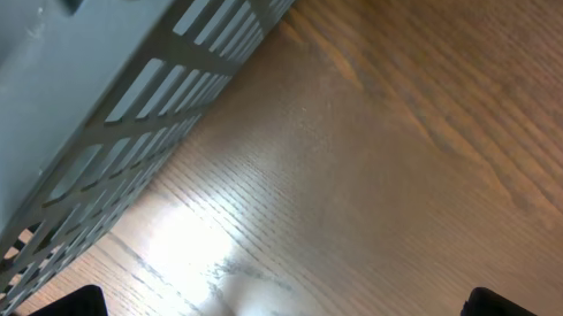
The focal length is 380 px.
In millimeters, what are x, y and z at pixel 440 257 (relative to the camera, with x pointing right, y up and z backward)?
(144, -91, -333)

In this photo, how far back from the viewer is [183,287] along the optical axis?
356 millimetres

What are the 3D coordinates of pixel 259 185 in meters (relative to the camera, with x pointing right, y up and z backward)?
(-0.020, -0.025, -0.339)

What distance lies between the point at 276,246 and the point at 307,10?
208 millimetres

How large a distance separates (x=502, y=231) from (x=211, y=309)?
0.278 metres

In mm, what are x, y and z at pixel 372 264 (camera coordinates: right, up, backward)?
(83, -98, -339)

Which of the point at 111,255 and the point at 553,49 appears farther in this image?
the point at 111,255

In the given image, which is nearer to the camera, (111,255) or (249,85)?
(249,85)

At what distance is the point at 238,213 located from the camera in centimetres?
34.3

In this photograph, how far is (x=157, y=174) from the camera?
1.132 ft

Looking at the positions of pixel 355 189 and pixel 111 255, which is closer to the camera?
pixel 355 189

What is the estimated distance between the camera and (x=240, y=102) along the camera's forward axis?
13.07 inches

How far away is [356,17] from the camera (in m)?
0.316

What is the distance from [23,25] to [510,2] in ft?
1.321

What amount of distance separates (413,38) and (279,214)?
189 millimetres

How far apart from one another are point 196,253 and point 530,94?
1.063 ft

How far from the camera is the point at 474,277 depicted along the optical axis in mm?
332

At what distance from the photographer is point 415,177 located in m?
0.327

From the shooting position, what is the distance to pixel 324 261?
342mm

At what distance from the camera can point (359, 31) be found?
0.317 meters

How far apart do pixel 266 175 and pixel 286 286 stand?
10.8 centimetres
